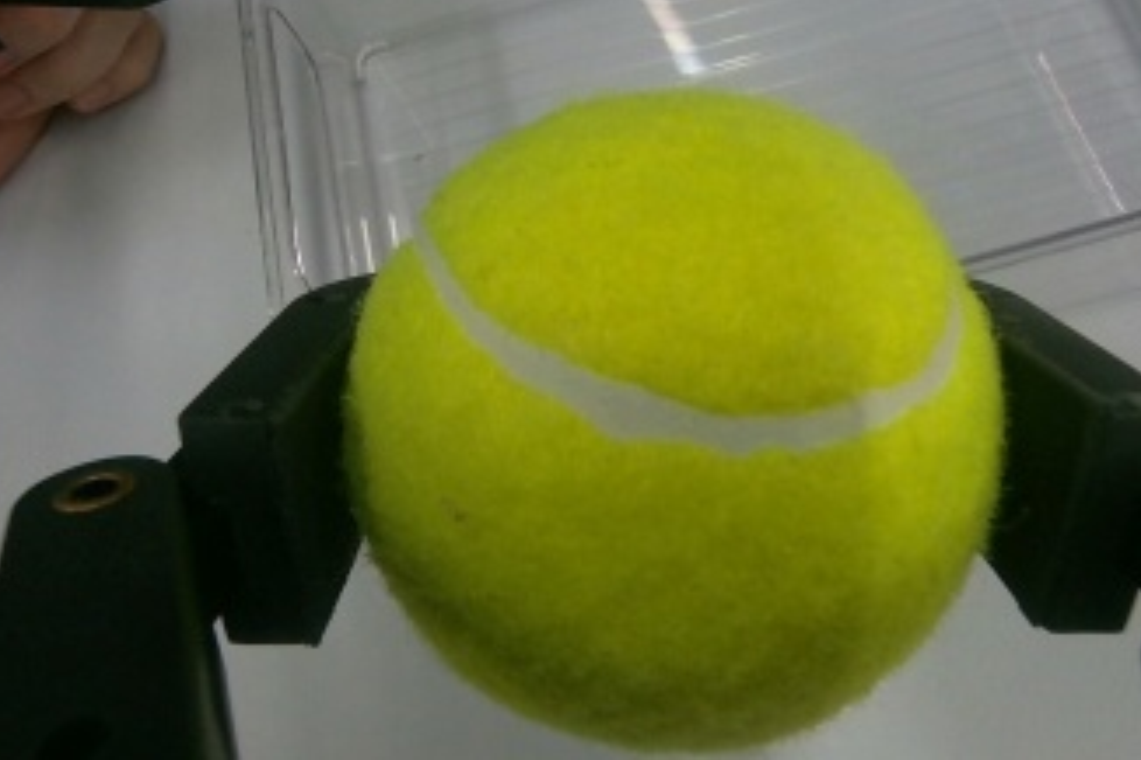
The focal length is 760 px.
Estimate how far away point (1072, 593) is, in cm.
7.8
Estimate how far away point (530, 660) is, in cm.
6.5
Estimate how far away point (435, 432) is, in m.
0.067
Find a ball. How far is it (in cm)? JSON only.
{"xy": [673, 415], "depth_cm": 6.1}
